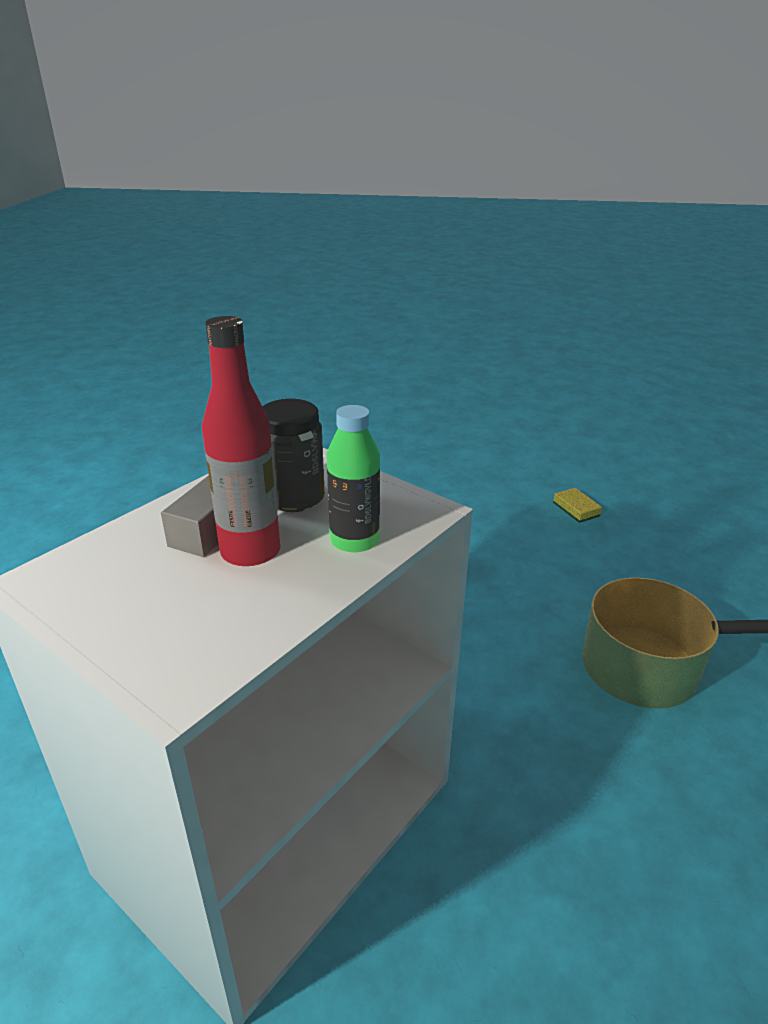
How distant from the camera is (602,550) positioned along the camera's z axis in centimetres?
151.4

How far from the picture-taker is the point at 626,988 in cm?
80.6

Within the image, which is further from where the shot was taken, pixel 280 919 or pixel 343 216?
pixel 343 216

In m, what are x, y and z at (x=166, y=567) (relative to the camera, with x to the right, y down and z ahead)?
(-0.210, 0.054, 0.681)

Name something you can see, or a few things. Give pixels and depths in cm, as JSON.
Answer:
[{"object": "pot", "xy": [652, 631], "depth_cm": 129.7}]

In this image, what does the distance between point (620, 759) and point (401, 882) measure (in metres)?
0.385

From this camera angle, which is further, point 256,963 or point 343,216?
point 343,216

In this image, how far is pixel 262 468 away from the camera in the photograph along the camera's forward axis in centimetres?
63.7

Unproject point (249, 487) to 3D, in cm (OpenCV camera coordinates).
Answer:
(-12.1, -2.2, 63.8)

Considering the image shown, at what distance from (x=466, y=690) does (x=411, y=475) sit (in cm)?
71.4

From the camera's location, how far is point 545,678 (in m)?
1.203

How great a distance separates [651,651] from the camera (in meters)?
1.254

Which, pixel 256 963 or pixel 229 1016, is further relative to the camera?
pixel 256 963

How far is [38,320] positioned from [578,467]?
2.162 m

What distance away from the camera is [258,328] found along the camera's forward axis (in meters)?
2.693

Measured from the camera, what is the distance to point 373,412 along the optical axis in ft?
6.820

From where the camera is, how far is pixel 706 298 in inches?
121.06

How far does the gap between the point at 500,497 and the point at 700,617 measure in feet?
1.943
